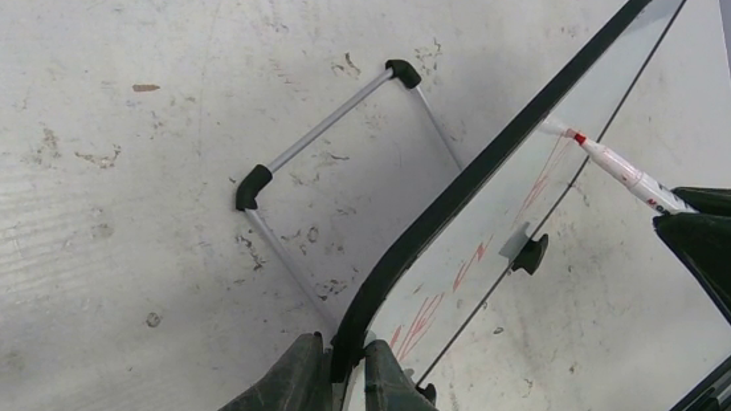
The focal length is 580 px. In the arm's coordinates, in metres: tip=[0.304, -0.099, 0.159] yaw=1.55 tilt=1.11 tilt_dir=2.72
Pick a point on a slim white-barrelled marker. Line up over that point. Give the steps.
Slim white-barrelled marker: pixel (650, 191)
Spot straight below the gripper: (160, 340)
Gap right in the image ~ 0.160 m
Gap up in the image ~ 0.067 m
Image right, in the arm's axes = (cos(yaw), sin(yaw)) = (cos(1.55), sin(1.55)) = (0.021, 1.000)
Image up, in the arm's axes = (-sin(yaw), cos(yaw)) = (-1.000, 0.021)
Move = gap right * image right + gap up * image up = 0.160 * (0.021, 1.000) + 0.067 * (-1.000, 0.021) = (-0.064, 0.161) m
Goal = tip + move = (0.304, -0.099) + (-0.064, 0.161) = (0.240, 0.062) m
Distance to move = sqrt((-0.064)**2 + 0.161**2) = 0.173 m
Lined up already (within 0.02 m)? 0.173 >= 0.02, so no
